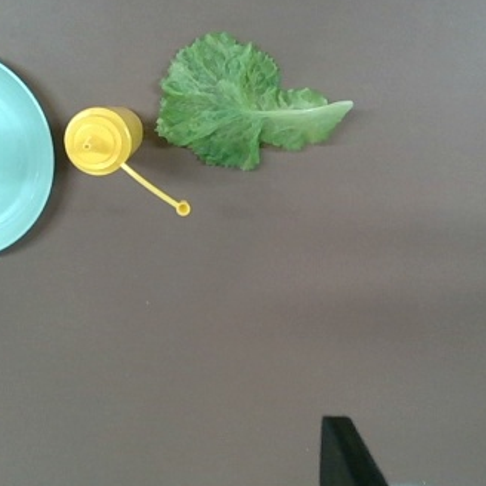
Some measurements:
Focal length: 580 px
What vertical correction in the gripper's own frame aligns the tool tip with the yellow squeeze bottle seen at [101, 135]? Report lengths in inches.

Up by 3.6 inches.

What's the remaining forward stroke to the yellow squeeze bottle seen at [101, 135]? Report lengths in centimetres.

Approx. 24.6 centimetres.

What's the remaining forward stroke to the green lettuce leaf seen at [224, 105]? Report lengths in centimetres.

Approx. 37.5 centimetres.

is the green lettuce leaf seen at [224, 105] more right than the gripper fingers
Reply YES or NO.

YES.

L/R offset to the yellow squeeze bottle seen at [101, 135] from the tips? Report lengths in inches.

Left by 2.1 inches.

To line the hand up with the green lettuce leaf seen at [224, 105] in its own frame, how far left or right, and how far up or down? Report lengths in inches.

Right by 1.6 inches; up by 4.8 inches.

